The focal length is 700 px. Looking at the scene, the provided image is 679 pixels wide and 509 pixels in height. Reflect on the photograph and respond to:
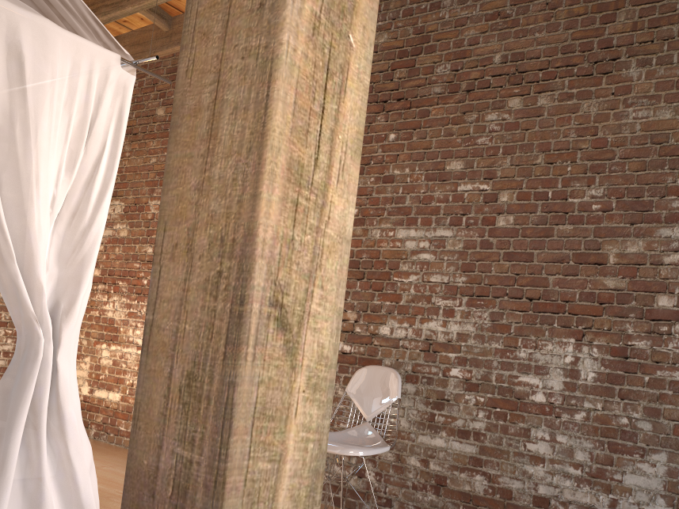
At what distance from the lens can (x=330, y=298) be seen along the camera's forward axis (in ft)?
4.71

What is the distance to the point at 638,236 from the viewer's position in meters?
3.39

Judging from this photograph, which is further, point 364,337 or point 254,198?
point 364,337

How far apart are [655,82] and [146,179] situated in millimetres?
3900

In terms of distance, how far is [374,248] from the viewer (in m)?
4.34

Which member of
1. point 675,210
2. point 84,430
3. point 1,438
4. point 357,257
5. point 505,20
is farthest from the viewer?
point 357,257

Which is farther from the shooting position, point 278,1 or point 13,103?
point 13,103

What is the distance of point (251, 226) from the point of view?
1.28m

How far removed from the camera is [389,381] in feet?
12.9

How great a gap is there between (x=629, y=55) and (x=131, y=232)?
395 cm

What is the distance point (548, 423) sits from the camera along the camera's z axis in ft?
11.4

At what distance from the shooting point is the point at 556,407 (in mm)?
3480

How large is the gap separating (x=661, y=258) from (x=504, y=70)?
4.63 ft

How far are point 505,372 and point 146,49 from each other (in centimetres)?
409

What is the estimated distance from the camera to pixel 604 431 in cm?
332

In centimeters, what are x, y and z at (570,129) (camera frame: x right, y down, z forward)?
(121, -66, 371)

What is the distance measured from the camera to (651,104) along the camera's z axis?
137 inches

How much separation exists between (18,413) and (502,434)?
2326 millimetres

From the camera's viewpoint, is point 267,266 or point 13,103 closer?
point 267,266

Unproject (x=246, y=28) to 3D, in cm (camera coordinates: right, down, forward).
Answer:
(-18, -42, 137)

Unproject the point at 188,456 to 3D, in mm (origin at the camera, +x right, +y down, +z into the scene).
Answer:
(-278, 373, 1276)

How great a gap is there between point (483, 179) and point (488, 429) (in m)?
1.39

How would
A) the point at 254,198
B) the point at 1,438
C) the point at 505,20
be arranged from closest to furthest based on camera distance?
1. the point at 254,198
2. the point at 1,438
3. the point at 505,20
